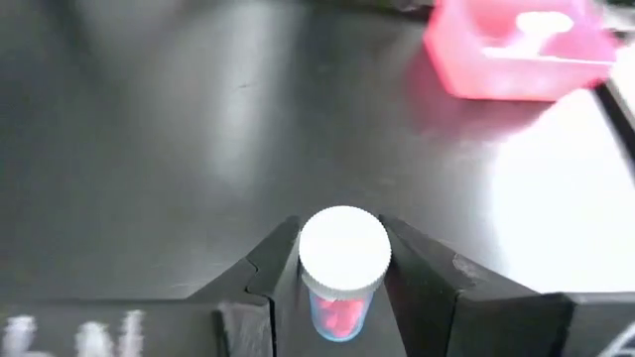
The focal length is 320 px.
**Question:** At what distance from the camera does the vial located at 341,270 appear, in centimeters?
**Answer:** 8.6 cm

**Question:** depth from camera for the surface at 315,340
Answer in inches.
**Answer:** 8.5 in

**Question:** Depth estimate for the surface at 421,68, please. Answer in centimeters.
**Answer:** 37.4 cm

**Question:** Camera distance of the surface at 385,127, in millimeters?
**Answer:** 319 mm

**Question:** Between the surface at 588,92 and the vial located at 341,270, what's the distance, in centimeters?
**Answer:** 49.7 cm

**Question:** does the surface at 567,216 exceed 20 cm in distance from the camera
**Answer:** Yes

